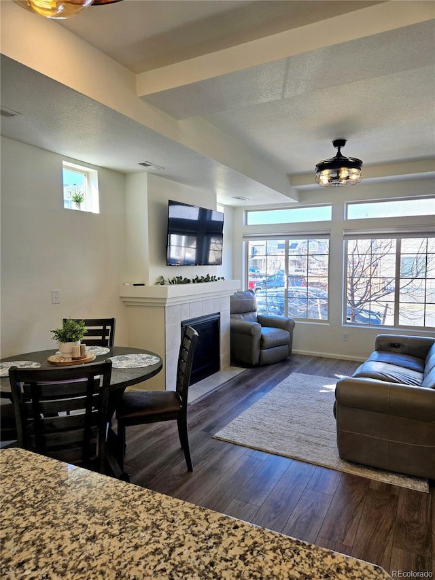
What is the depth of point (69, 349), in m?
2.535
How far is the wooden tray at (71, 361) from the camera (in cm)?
251.4
